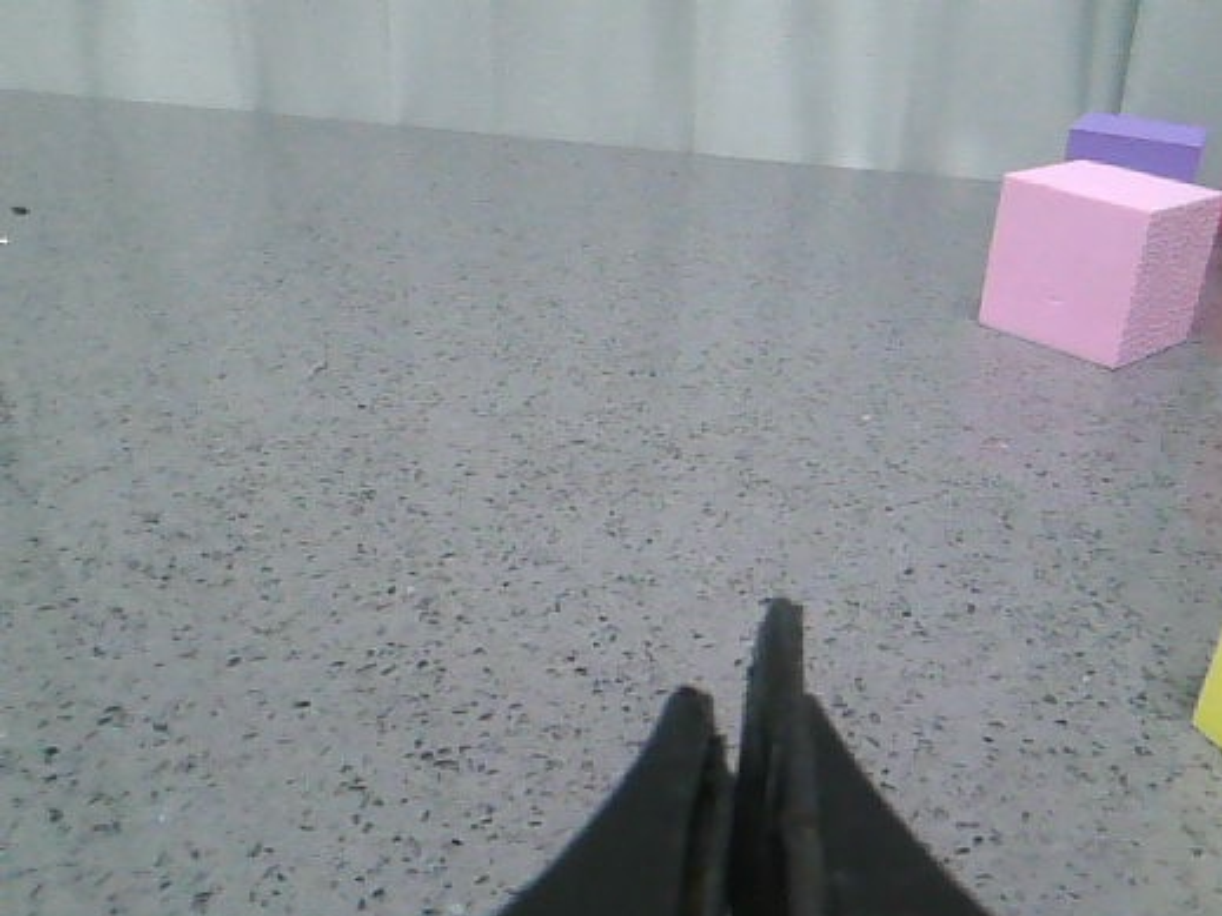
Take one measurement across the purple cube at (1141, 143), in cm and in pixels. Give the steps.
Physical size ≈ 6.0 cm
Opposite edges: (1069, 130), (1199, 155)
Apparent size = √((1199 - 1069)² + (155 - 130)²) = 132 px
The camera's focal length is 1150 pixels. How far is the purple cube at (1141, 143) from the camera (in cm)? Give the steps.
Distance = focal length × physical size / apparent size = 1150 × 6.0 / 132 = 52.3 cm
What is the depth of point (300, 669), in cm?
23.7
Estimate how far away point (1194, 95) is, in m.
0.70
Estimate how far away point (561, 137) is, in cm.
72.5
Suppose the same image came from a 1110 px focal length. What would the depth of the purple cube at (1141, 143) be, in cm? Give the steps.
Distance = focal length × physical size / apparent size = 1110 × 6.0 / 132 = 50.5 cm
